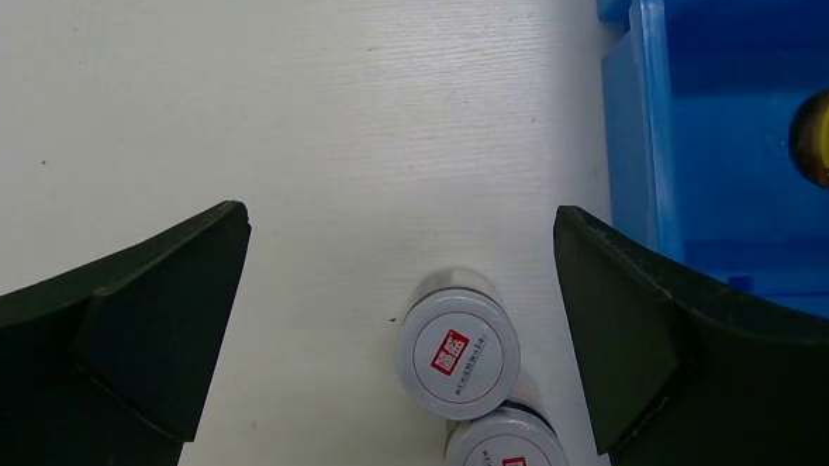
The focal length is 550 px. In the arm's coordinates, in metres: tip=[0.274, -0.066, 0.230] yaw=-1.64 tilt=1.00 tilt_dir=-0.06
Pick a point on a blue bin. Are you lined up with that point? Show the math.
Blue bin: at (711, 72)
Going straight down, the gripper lands at: (417, 218)
Offset right in the picture ~ 0.195 m
Offset up in the picture ~ 0.096 m
Picture right, in the arm's axes = (cos(yaw), sin(yaw)) = (cos(-1.64), sin(-1.64)) = (-0.069, -0.998)
Picture up, in the arm's axes = (-sin(yaw), cos(yaw)) = (0.998, -0.069)
Move = offset right * picture right + offset up * picture up = 0.195 * (-0.069, -0.998) + 0.096 * (0.998, -0.069) = (0.082, -0.201) m
Target = tip + move = (0.274, -0.066) + (0.082, -0.201) = (0.356, -0.267) m
Length of the move = sqrt(0.082**2 + (-0.201)**2) = 0.217 m
Lined up (within 0.02 m)? 0.217 >= 0.02, so no
